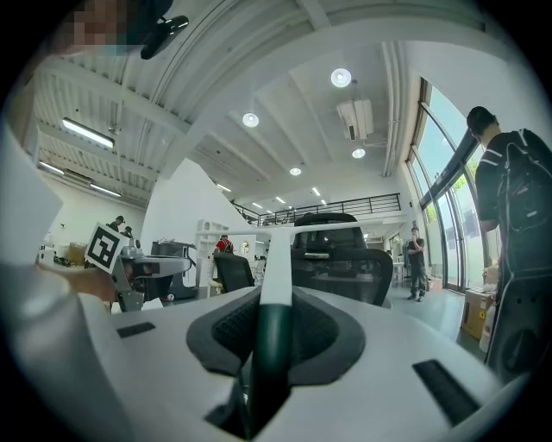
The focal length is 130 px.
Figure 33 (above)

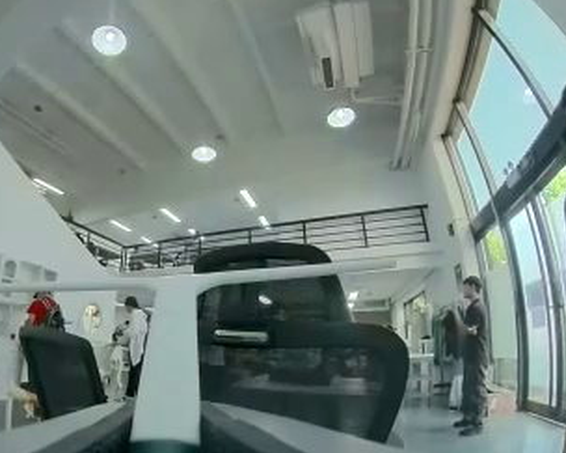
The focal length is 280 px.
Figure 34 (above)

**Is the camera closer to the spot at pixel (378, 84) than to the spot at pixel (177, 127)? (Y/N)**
Y.

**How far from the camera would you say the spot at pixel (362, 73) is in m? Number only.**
4.49

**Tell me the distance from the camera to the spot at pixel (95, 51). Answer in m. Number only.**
3.48

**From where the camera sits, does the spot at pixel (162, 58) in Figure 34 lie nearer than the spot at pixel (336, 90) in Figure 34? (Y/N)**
Y.

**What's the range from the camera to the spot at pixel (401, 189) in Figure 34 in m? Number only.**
5.84

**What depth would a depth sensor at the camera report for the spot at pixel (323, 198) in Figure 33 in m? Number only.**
5.73

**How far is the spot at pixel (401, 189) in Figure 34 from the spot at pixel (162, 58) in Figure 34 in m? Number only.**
4.93

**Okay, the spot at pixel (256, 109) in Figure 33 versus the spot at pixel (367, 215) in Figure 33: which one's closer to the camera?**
spot at pixel (256, 109) in Figure 33

